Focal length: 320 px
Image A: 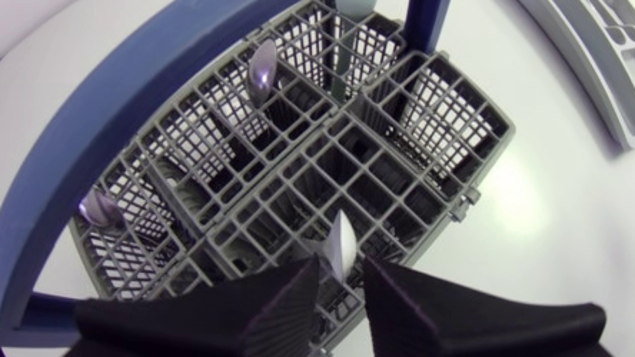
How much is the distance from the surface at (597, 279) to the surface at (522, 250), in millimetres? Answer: 109
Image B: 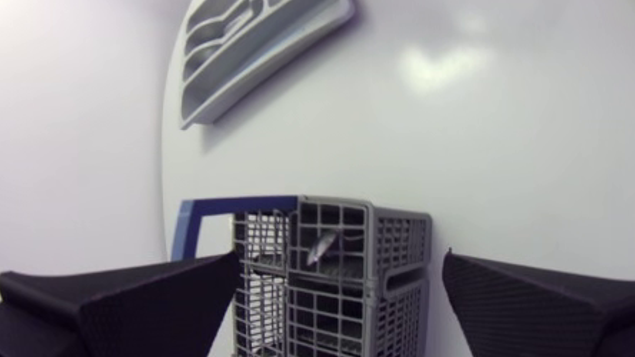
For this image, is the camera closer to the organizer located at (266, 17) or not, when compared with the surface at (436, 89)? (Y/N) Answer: N
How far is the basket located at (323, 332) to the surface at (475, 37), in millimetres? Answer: 305
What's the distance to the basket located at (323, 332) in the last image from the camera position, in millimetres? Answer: 212
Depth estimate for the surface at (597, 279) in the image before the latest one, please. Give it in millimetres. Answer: 226
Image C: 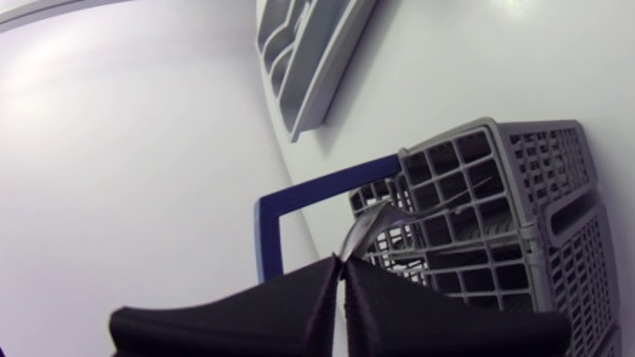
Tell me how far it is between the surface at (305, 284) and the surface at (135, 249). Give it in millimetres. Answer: 654
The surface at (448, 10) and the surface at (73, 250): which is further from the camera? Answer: surface at (73, 250)
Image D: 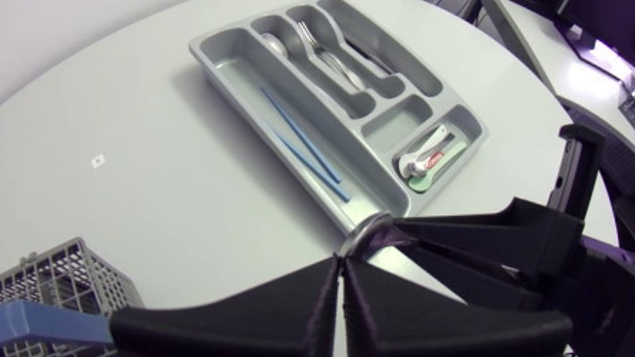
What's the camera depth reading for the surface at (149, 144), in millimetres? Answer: 368
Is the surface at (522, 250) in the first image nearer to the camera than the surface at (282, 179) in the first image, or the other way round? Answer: surface at (282, 179) in the first image
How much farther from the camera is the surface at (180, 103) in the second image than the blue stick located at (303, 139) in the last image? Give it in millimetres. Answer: 136
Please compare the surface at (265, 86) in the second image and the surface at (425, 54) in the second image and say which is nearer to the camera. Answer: surface at (425, 54) in the second image
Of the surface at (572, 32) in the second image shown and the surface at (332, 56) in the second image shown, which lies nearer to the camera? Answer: surface at (572, 32) in the second image shown
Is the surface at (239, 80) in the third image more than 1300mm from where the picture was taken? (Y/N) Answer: N
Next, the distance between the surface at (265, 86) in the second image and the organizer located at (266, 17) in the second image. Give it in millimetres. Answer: 106
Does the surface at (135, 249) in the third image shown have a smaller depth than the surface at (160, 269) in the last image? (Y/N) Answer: N
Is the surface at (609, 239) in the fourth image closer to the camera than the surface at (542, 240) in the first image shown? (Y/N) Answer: N
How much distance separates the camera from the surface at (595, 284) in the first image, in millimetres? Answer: 225
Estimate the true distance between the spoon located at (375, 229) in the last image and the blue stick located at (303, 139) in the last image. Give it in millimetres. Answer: 291
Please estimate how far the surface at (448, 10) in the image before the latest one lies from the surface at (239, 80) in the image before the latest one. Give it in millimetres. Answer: 758
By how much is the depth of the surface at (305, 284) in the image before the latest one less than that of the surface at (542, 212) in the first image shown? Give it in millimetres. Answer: 179
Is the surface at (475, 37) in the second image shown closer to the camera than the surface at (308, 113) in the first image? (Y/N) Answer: N
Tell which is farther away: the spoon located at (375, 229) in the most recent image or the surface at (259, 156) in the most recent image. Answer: surface at (259, 156) in the most recent image
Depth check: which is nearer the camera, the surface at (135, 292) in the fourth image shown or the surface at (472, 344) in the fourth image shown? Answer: surface at (472, 344) in the fourth image shown
